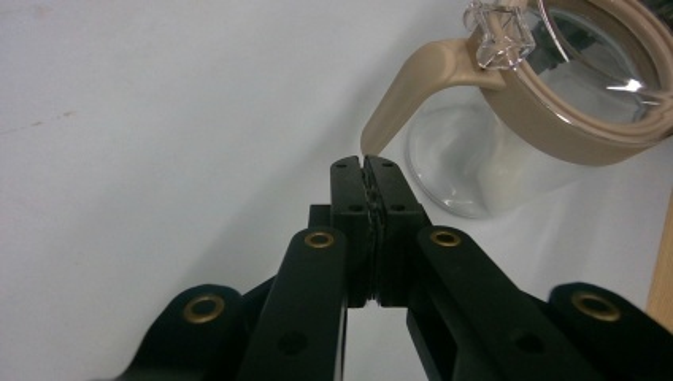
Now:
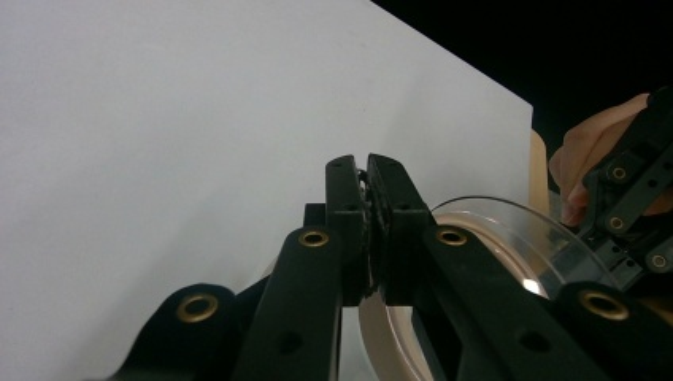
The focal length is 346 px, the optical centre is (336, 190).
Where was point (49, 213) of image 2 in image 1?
[182, 81]
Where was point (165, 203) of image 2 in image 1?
[274, 78]
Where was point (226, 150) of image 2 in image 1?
[329, 30]
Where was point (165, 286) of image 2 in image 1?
[274, 150]
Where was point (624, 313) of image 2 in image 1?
on the gripper
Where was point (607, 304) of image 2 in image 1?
on the gripper
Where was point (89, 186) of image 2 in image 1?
[210, 60]
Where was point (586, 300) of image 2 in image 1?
on the gripper
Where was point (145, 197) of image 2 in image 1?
[256, 72]
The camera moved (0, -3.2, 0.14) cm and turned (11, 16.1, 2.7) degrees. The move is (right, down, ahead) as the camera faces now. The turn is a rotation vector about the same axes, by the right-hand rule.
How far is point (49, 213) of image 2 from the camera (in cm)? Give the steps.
Match in image 1: (182, 81)
Lens distortion: small
Corrected for the turn = (182, 81) rotated by (-11, -16.1, -2.7) degrees = (51, 148)
Parallax in y = 148 - 213 = -65 px
Pixels from centre = 148 - 190 = -42 px
Depth = (focal length * move down - pixels from centre * move ahead) / parallax = (346 * (-3.2) - (-42) * 0.14) / (-65) = (-1107.2 - (-5.88)) / (-65) = -1101.32 / (-65) = 16.9 cm
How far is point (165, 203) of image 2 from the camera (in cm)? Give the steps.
Match in image 1: (274, 78)
Lens distortion: small
Corrected for the turn = (274, 78) rotated by (-11, -16.1, -2.7) degrees = (166, 147)
Parallax in y = 147 - 203 = -56 px
Pixels from centre = 147 - 190 = -43 px
Depth = (focal length * move down - pixels from centre * move ahead) / parallax = (346 * (-3.2) - (-43) * 0.14) / (-56) = (-1107.2 - (-6.02)) / (-56) = -1101.18 / (-56) = 19.7 cm
